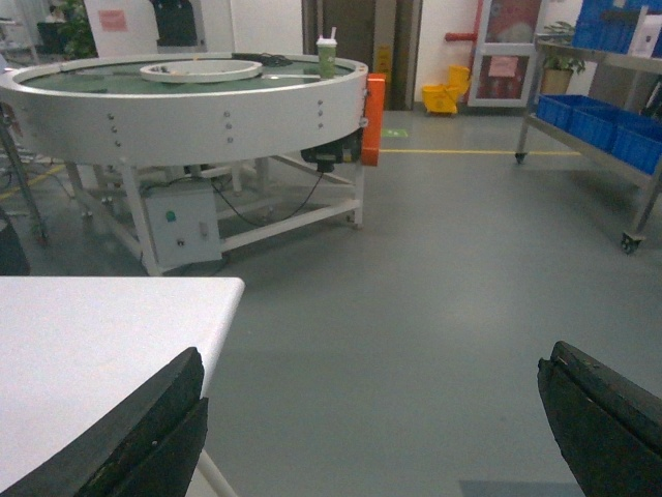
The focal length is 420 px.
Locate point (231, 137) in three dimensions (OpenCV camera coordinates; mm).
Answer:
(-392, -434, 1493)

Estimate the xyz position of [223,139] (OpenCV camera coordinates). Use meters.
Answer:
(-0.417, -0.425, 1.488)

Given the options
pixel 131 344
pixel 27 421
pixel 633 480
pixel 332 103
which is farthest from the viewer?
pixel 332 103

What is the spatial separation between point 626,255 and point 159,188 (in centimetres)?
227.4

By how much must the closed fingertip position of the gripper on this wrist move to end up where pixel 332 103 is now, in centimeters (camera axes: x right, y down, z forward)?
(-4.5, -65.6, 160.3)

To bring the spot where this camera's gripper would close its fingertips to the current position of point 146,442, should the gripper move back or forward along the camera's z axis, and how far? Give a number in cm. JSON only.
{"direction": "back", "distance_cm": 2.3}

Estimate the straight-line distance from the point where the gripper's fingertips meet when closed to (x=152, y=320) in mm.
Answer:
482

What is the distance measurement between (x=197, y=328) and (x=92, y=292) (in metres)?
0.182

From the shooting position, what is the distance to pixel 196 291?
0.566m

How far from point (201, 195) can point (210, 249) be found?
24.5 centimetres

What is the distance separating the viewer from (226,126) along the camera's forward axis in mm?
1469

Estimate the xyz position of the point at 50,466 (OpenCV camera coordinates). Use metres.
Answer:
(-0.045, 0.032, 0.065)

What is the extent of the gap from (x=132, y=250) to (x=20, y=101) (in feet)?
2.192

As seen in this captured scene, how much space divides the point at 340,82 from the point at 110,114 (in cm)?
86.6

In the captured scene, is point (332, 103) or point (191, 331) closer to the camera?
point (191, 331)

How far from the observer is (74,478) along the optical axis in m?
0.062

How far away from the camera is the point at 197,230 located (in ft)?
5.531

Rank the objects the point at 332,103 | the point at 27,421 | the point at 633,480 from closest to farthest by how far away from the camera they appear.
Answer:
the point at 633,480, the point at 27,421, the point at 332,103

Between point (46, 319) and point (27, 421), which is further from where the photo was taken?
point (46, 319)

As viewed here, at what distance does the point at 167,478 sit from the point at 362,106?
204.7 centimetres

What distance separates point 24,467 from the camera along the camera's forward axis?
0.352 meters

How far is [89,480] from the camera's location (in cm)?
6.3

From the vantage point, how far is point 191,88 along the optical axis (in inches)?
70.64

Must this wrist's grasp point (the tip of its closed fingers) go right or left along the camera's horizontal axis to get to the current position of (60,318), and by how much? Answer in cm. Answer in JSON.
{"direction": "left", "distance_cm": 35.9}

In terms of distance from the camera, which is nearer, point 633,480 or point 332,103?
point 633,480

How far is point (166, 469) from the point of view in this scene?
0.274 ft

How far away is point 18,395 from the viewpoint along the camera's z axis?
418 mm
